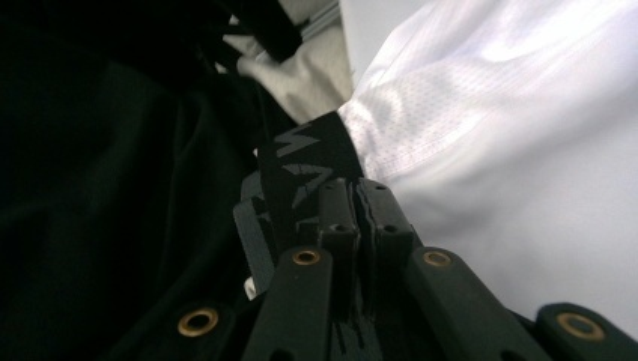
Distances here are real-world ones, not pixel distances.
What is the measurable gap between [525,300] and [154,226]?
24.1 centimetres

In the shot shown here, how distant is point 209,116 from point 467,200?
0.228 metres

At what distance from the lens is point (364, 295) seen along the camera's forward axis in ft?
0.277

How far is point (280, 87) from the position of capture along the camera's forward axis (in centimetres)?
30.4

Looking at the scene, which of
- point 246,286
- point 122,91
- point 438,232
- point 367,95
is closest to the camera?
point 438,232

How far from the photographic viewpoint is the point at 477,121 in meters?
0.113

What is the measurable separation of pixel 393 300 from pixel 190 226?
20.1 cm

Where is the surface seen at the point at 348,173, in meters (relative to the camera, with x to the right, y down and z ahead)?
(0.013, -0.003, 0.141)

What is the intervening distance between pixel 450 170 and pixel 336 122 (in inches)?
2.58

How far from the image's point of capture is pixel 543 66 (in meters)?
0.117

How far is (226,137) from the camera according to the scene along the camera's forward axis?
0.267 meters

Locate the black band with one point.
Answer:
[304,170]

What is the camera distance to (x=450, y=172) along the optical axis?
0.117 metres

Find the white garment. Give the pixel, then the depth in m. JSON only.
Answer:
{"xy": [519, 164], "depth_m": 0.117}

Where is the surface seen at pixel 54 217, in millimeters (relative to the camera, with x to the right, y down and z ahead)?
(-180, 25, 222)

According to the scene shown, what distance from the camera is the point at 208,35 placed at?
4.125 ft

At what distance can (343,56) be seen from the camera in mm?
300

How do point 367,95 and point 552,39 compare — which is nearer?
point 552,39

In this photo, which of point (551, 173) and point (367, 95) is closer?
point (551, 173)
